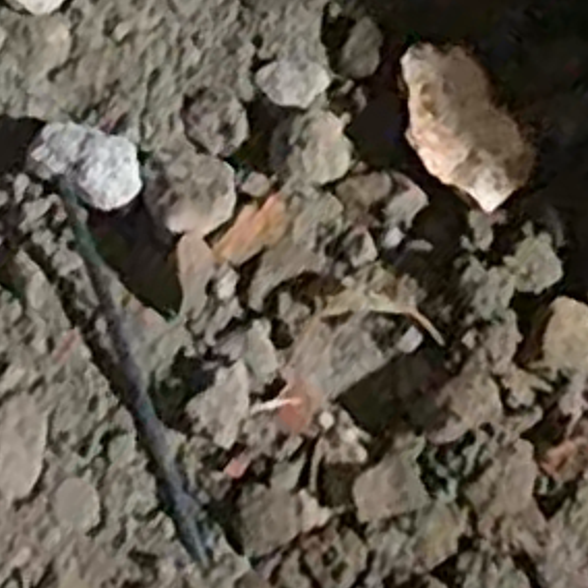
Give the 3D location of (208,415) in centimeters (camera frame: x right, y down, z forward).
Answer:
(-2.9, 4.1, 41.0)

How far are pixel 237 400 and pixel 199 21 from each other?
0.148m

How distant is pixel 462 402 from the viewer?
0.415 metres

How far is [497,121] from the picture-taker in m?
0.439

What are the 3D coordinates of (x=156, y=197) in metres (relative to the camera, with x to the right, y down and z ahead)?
(-0.050, -0.035, 0.428)

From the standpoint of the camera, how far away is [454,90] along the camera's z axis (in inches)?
17.25

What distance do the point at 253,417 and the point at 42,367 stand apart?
0.249ft

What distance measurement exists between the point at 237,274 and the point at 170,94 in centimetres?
7.5

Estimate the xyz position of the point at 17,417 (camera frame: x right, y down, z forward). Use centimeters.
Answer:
(-9.5, 4.2, 40.9)

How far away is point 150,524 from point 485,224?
15.8 centimetres

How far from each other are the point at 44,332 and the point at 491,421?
0.158 m

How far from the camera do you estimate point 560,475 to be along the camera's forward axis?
417 mm

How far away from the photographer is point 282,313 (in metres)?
0.433

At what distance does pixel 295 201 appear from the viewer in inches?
17.37

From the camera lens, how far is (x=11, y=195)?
1.428 ft

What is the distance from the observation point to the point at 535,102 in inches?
17.51

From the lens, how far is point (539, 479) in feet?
1.363

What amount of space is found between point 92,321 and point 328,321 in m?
0.084
